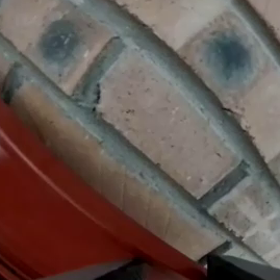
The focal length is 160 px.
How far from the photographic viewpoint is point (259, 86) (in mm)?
86

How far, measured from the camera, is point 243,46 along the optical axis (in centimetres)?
8.3

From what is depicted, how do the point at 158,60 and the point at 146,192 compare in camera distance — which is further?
the point at 146,192

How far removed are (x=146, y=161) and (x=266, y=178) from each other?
0.10 meters

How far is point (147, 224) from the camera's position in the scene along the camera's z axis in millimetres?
127

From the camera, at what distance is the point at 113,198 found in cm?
12.5

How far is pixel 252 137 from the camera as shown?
94 mm

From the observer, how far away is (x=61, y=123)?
4.61 inches

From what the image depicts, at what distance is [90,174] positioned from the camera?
0.12 meters

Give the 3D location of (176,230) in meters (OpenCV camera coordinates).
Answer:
(0.031, 0.082, 0.123)

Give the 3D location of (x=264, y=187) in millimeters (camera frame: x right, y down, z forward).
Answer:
(103, 36, 99)

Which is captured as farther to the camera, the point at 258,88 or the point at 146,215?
the point at 146,215

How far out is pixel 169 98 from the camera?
0.328 feet

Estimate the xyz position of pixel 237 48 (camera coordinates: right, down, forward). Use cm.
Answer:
(5.6, -6.2, 8.4)

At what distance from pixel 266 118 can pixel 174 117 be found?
0.216 feet

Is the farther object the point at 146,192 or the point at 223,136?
the point at 146,192

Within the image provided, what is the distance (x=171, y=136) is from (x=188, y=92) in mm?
31

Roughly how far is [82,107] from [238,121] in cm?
10.6

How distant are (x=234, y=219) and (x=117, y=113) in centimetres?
13.2

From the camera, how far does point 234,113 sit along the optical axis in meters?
0.09

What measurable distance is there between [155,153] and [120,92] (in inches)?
1.81
